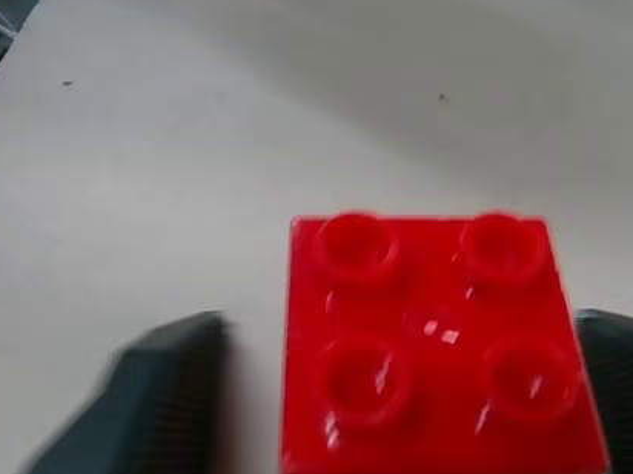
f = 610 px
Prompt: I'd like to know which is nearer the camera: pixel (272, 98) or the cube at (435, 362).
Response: It's the cube at (435, 362).

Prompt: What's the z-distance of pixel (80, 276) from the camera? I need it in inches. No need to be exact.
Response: About 4 in from the camera.

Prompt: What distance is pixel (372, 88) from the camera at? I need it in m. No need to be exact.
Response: I'd estimate 0.14 m.

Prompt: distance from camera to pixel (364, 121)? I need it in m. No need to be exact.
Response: 0.13 m or so.

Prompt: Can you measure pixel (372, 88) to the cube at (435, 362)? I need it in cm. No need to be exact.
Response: They're about 9 cm apart.

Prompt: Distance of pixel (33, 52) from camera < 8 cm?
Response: no

